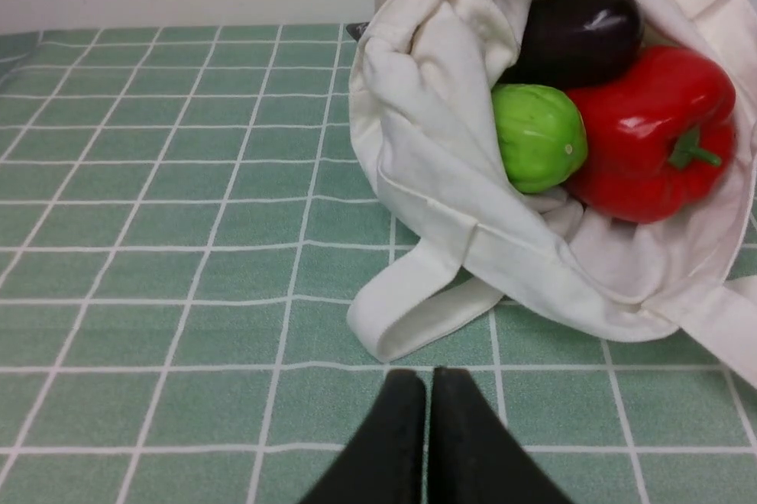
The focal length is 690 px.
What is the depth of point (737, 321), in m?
0.27
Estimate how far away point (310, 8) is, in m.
0.52
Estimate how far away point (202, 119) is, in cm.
43.5
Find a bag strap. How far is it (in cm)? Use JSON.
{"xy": [720, 313], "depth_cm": 27.0}
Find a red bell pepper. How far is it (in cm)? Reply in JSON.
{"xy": [656, 112], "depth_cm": 31.0}
